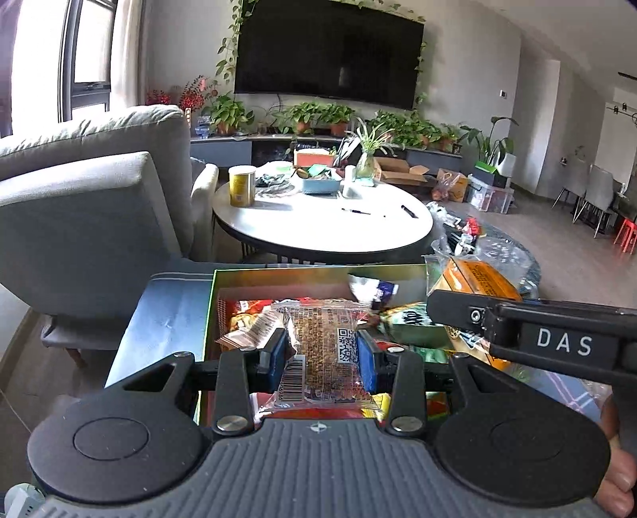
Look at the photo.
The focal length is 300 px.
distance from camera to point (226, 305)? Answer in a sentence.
The depth is 0.305 metres.
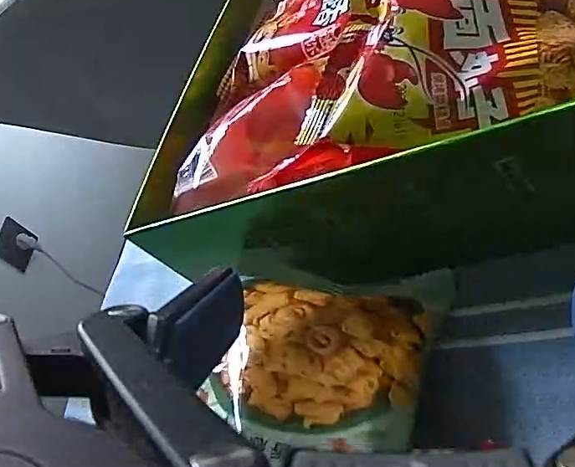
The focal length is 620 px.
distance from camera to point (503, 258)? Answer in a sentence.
The depth is 0.218 metres.
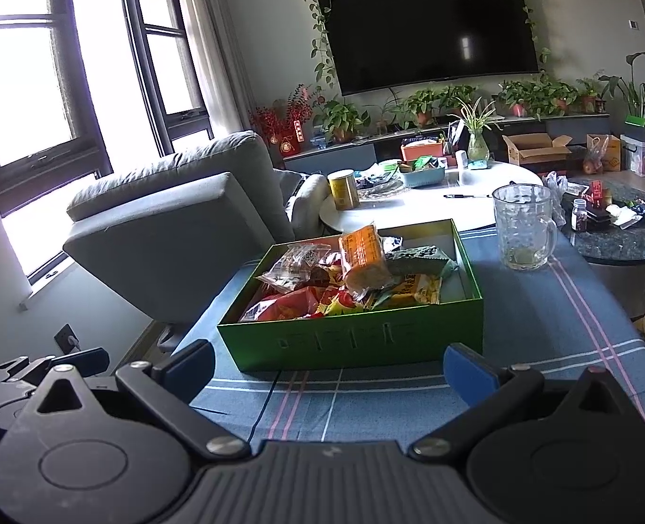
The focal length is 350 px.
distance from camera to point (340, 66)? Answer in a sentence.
The depth is 2.294 metres.
